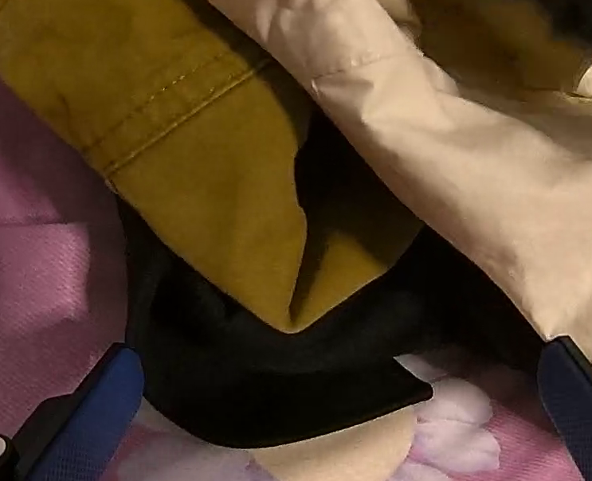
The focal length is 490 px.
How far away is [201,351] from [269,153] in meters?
0.055

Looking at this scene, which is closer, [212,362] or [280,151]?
[280,151]

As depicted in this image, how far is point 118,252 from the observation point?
0.160m

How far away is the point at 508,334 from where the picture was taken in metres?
0.153

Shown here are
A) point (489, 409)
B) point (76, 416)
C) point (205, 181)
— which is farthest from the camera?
point (489, 409)

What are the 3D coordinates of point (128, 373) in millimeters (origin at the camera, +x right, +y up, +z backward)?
(-38, -30, -102)

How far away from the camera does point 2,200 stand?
0.165 m

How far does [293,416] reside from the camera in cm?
14.0

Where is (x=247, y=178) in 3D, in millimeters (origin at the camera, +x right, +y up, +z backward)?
(-10, 13, -100)

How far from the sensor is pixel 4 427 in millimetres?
116

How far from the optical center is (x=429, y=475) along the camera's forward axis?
14.6 centimetres

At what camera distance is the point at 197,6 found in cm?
9.2

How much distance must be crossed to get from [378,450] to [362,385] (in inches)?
0.91

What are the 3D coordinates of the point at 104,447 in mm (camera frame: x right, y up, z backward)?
(-40, -43, -89)

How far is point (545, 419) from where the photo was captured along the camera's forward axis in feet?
0.563

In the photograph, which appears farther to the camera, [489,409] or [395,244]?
[489,409]

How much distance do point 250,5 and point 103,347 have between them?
108 mm

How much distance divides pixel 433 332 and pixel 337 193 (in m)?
0.057

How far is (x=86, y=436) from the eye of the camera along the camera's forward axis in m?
0.082

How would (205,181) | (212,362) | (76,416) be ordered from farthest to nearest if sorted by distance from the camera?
(212,362), (205,181), (76,416)

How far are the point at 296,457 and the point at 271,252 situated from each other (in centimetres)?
7.2

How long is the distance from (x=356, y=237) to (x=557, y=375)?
6.0cm
